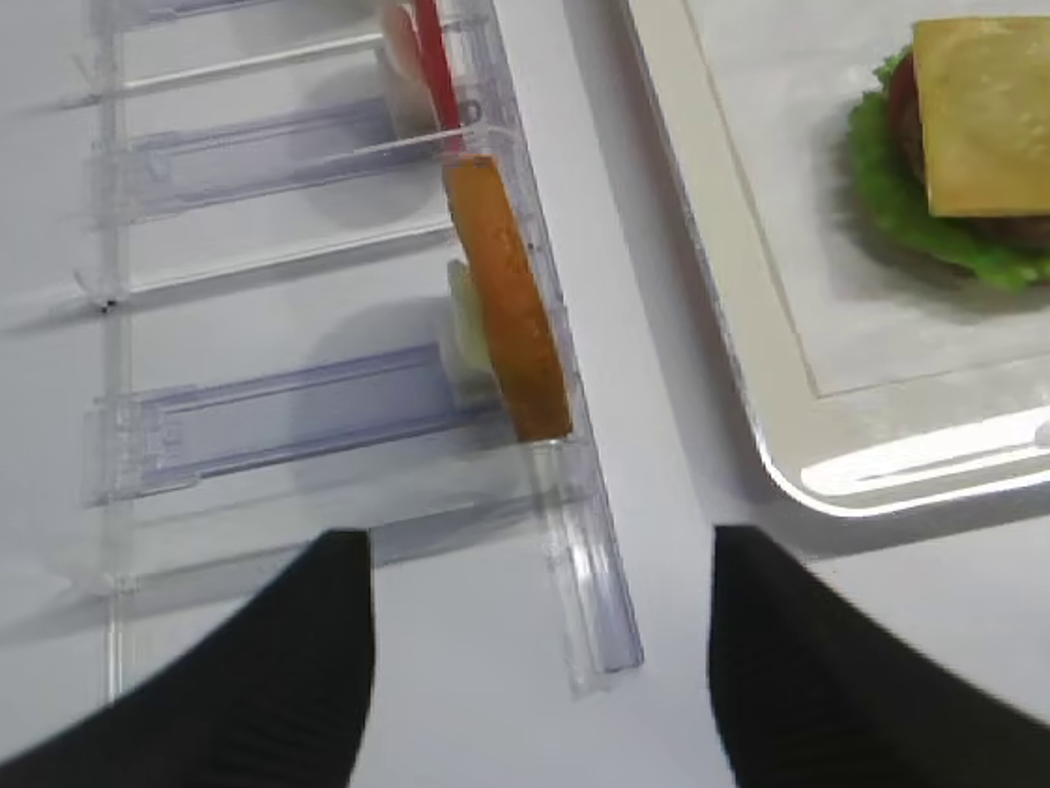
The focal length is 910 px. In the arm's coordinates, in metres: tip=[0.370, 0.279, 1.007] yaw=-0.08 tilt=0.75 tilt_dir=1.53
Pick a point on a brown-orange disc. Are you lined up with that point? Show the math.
Brown-orange disc: at (511, 319)
Spot straight below the gripper: (559, 684)
Gap right in the image: about -0.011 m
Gap up in the image: about 0.093 m
Image right, in the arm's axes = (cos(yaw), sin(yaw)) = (cos(-0.08), sin(-0.08)) = (0.997, -0.080)
Image up, in the arm's axes = (-sin(yaw), cos(yaw)) = (0.080, 0.997)
Move = gap right * image right + gap up * image up = -0.011 * (0.997, -0.080) + 0.093 * (0.080, 0.997) = (-0.004, 0.094) m
Target = tip + move = (0.370, 0.279) + (-0.004, 0.094) = (0.366, 0.373) m
Distance to move = sqrt((-0.004)^2 + 0.094^2) = 0.094 m
Lined up (within 0.02 m)? 0.094 >= 0.02, so no
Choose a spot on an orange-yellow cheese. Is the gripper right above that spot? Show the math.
Orange-yellow cheese: at (1030, 87)
Spot straight below the gripper: (559, 684)
Gap right in the image: about 0.174 m
Gap up in the image: about 0.201 m
Image right, in the arm's axes = (cos(yaw), sin(yaw)) = (cos(-0.08), sin(-0.08)) = (0.997, -0.080)
Image up, in the arm's axes = (-sin(yaw), cos(yaw)) = (0.080, 0.997)
Move = gap right * image right + gap up * image up = 0.174 * (0.997, -0.080) + 0.201 * (0.080, 0.997) = (0.190, 0.186) m
Target = tip + move = (0.370, 0.279) + (0.190, 0.186) = (0.560, 0.465) m
Distance to move = sqrt(0.190^2 + 0.186^2) = 0.266 m
Lined up (within 0.02 m)? 0.266 >= 0.02, so no
